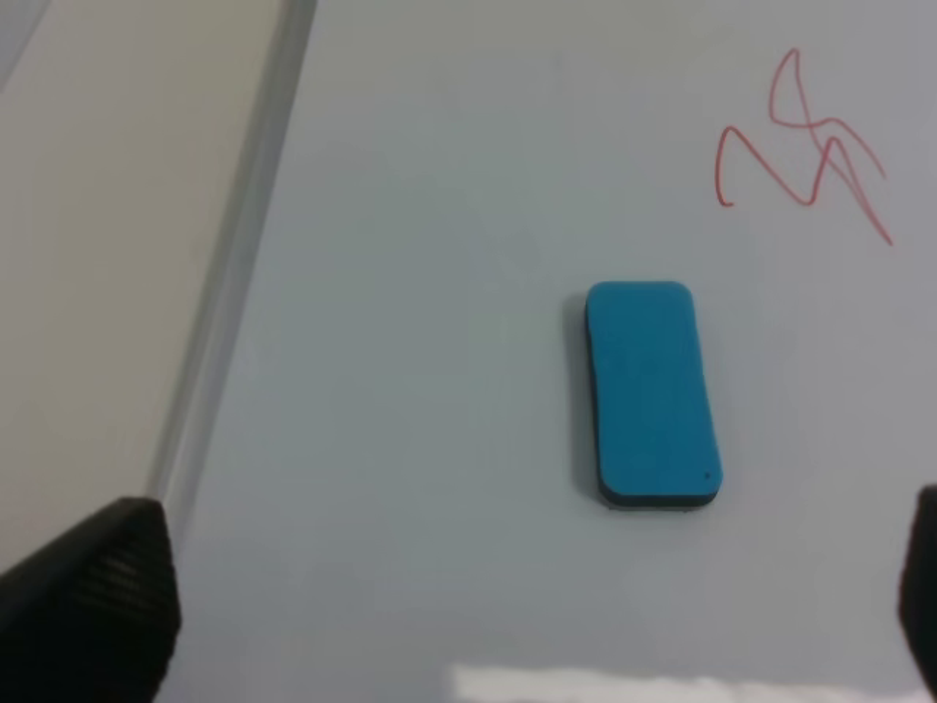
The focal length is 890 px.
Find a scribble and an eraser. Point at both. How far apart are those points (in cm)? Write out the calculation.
Scribble: pixel (817, 179), depth ≈ 47.9 cm
Eraser: pixel (652, 393), depth ≈ 39.1 cm
Gap in the image plane ≈ 15.2 cm
Depth gap = 47.9 - 39.1 = 8.8 cm
Straight-line distance = sqrt(gap in the image plane^2 + depth gap^2) = sqrt(15.2^2 + 8.8^2) = 17.6 cm
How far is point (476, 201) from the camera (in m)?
0.476
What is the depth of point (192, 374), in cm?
42.4
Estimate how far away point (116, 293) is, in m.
0.453
